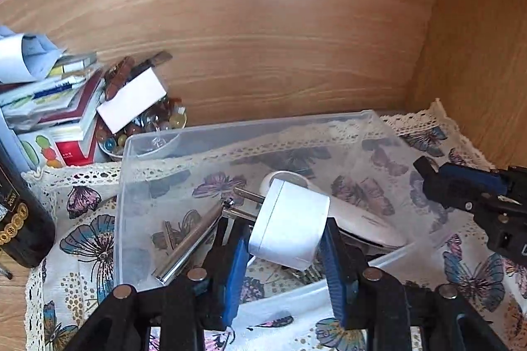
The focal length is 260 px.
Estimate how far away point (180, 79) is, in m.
0.291
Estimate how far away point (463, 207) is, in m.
0.129
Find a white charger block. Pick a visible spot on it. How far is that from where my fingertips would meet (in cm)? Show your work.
Where the fingertips would meet: at (285, 228), depth ≈ 13.1 cm
White charger block: at (289, 227), depth ≈ 10.5 cm
Forward = object depth - fingertip depth = 10.5 - 13.1 = -2.6 cm
Right of the fingertips ≈ 0.2 cm
Down from the fingertips ≈ -0.7 cm
Total distance = sqrt(forward^2 + right^2 + down^2) = sqrt((-2.6)^2 + 0.2^2 + (-0.7)^2) = 2.7 cm
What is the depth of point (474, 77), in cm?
30.5
